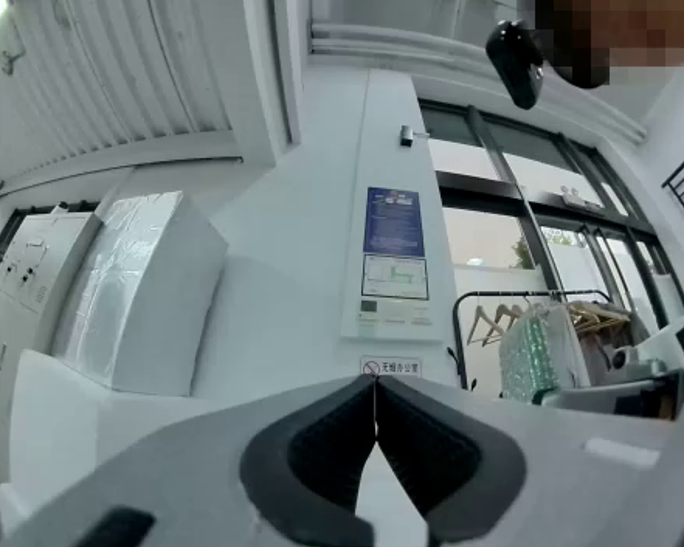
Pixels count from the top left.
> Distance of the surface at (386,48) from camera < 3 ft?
Nope
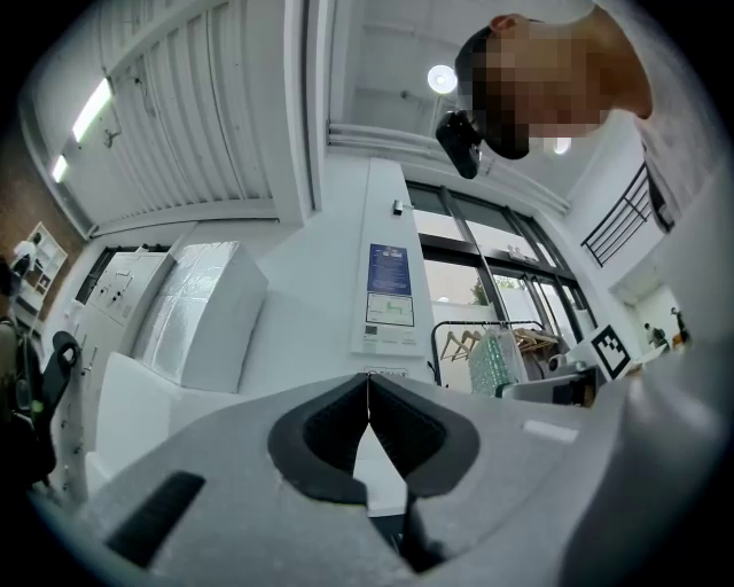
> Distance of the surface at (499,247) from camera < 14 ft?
Yep
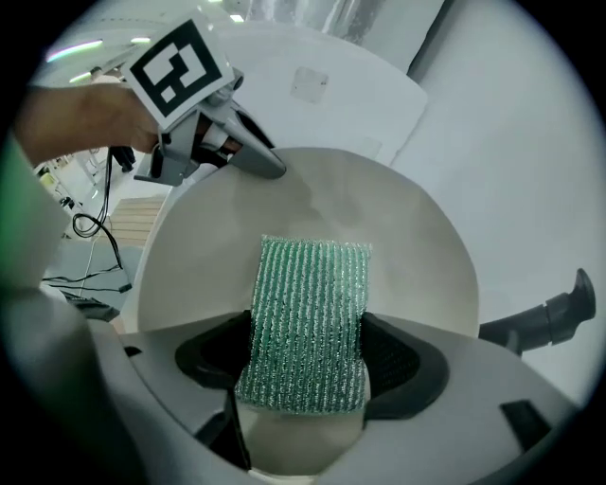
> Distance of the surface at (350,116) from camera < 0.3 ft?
Nope
